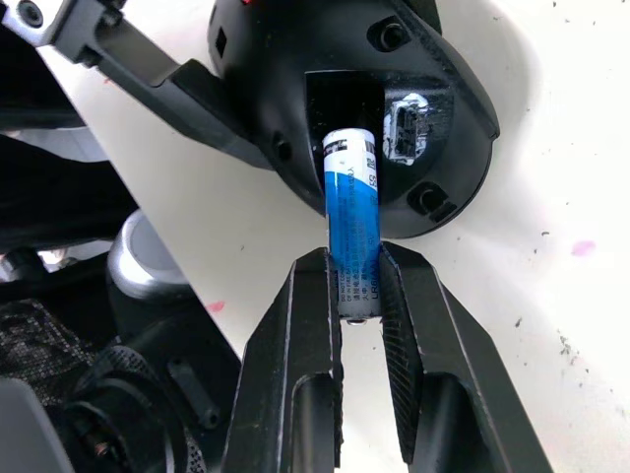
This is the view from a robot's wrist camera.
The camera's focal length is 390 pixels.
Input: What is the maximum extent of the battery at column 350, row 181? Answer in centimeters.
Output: 4.7 cm or so.
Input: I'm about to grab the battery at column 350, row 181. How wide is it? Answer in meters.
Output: 0.012 m or so.
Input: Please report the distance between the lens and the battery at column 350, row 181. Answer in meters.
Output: The battery at column 350, row 181 sits about 0.096 m away.
